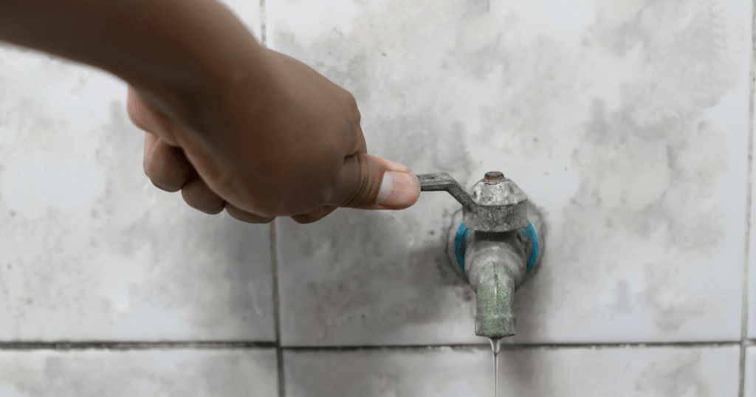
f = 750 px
Of the two, the metal faucet handle at x=483, y=201 and the white ceramic tile at x=517, y=371, which one is farther back?
white ceramic tile
Along the viewing direction, how far away is the blue rubber washer (cm)? Just the number.
33
Let me know the length of the blue rubber washer. (in cm) Just the number.
4
For the metal faucet handle at x=483, y=201, is its width over 1 centimetre?
Yes
Guess the length of the white ceramic tile at x=517, y=371. (in cm) Just the number.
21
Estimate, in the real 3D scene, the distance from the metal faucet handle at x=483, y=201 to the blue rubber washer at x=466, y=232. (in cm) Just the number.
3
